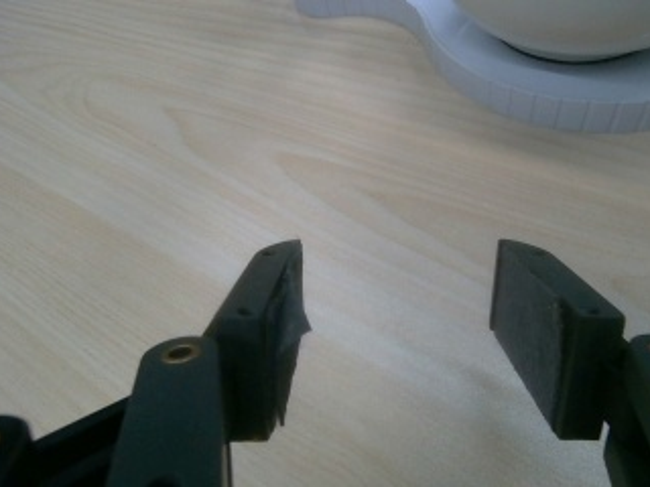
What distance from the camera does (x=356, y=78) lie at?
226 mm

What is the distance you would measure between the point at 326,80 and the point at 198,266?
11.7 centimetres

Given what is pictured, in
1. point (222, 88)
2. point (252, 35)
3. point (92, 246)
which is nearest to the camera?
point (92, 246)

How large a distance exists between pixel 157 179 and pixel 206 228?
0.045 metres

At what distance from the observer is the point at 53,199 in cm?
22.9

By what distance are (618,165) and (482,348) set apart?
93 millimetres

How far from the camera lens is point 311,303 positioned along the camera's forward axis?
0.537 feet

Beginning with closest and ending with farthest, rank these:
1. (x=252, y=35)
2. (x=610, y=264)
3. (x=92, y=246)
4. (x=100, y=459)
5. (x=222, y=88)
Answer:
(x=100, y=459), (x=610, y=264), (x=92, y=246), (x=222, y=88), (x=252, y=35)

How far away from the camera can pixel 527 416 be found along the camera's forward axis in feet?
0.413

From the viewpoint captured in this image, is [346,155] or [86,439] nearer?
[86,439]

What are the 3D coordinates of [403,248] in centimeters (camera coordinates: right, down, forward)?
(3.0, 0.2, 16.7)

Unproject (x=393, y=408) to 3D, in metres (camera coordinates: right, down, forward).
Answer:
(0.021, 0.052, 0.137)

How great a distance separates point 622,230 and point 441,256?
64mm

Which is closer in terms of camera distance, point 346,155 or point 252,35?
point 346,155

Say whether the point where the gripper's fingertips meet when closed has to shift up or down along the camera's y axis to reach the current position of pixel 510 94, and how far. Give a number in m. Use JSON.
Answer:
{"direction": "up", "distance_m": 0.070}

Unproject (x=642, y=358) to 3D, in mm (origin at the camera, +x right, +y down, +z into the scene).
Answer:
(47, 17, 62)

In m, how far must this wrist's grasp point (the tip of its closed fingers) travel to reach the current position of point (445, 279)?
0.052

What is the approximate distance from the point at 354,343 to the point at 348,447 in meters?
0.033

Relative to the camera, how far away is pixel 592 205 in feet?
0.514

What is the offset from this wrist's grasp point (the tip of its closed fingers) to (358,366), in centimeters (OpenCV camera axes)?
(-0.6, 3.4, 3.6)

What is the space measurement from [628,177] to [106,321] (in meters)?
0.211

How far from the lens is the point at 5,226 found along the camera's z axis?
0.746 ft

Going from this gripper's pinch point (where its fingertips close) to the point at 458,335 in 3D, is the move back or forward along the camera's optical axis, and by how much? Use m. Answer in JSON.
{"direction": "forward", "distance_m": 0.033}

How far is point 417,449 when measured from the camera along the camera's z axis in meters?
0.129

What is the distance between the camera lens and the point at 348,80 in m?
0.226

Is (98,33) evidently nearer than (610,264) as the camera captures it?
No

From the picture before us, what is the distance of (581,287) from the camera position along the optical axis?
76 millimetres
